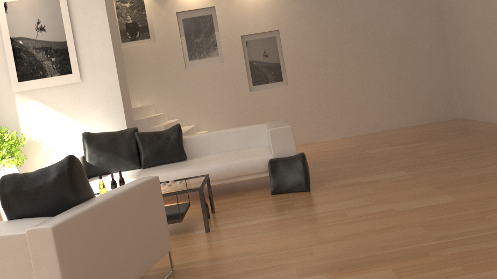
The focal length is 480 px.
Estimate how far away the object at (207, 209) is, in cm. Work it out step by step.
Opposite edges: (204, 197), (208, 218)
Physical span ≈ 22.6 cm
Apparent span = √((208 - 204)² + (218 - 197)²) = 21 px
Distance = focal length × physical span / apparent span = 480 × 22.6 / 21 = 516.6 cm
